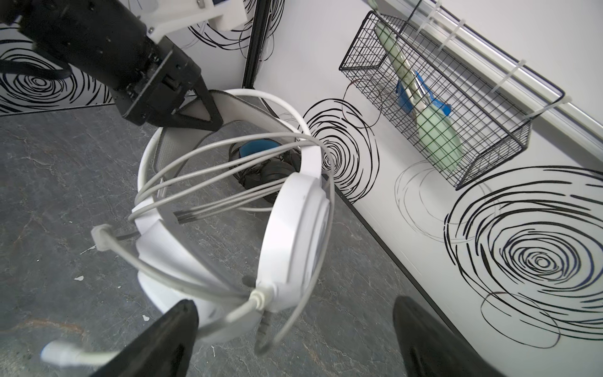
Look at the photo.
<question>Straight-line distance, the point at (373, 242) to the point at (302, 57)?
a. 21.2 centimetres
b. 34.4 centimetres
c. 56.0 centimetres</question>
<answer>c. 56.0 centimetres</answer>
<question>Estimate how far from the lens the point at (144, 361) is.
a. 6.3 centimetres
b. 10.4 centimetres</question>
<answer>a. 6.3 centimetres</answer>
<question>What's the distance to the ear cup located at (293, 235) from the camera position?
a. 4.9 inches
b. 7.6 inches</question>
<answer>a. 4.9 inches</answer>
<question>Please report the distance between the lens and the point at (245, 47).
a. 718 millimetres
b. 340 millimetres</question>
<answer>a. 718 millimetres</answer>
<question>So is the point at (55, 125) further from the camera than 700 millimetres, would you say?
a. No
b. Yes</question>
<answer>a. No</answer>
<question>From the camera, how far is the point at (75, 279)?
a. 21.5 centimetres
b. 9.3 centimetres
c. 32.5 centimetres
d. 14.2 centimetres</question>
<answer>c. 32.5 centimetres</answer>
